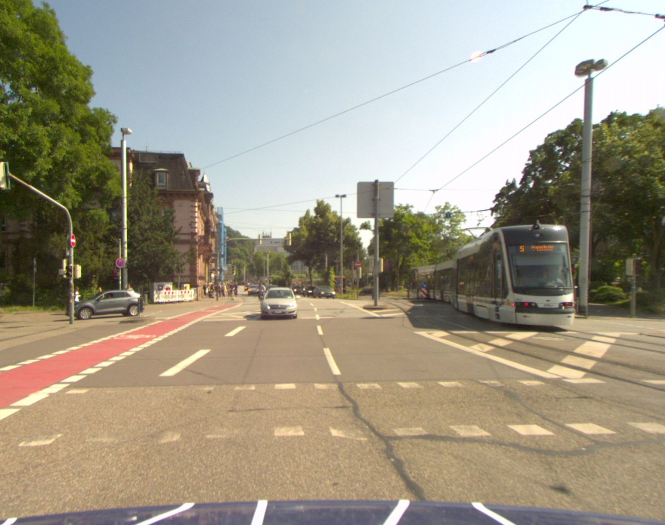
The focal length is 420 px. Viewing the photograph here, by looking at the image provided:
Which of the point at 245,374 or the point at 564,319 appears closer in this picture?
the point at 245,374

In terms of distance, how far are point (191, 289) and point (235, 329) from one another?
21249 millimetres

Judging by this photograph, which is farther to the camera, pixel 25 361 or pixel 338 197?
pixel 338 197

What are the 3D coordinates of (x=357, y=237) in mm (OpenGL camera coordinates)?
(2710, 3238, -57911)

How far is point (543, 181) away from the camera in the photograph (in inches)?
1974

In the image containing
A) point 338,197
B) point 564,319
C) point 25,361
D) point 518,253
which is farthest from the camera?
point 338,197

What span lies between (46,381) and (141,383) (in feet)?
6.15

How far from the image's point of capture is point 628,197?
1196 inches

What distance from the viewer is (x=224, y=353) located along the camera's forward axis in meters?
9.93

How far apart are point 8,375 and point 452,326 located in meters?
15.6

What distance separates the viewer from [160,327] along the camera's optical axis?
16531 millimetres

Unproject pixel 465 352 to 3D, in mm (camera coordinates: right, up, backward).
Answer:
(3091, -2223, -10704)

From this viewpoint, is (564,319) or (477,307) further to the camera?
(477,307)

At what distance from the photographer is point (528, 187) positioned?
174ft

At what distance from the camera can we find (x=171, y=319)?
20.0m

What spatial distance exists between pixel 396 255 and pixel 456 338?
54.9 meters

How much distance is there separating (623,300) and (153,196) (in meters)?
37.1

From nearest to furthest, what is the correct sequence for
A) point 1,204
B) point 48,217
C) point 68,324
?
1. point 68,324
2. point 1,204
3. point 48,217

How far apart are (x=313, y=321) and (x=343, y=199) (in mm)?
33617

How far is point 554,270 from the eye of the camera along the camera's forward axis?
15.0 metres

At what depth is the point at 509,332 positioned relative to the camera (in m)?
15.8

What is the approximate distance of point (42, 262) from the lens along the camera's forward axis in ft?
81.6

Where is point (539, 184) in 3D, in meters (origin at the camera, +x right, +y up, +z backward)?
(21.46, 8.12, -50.19)
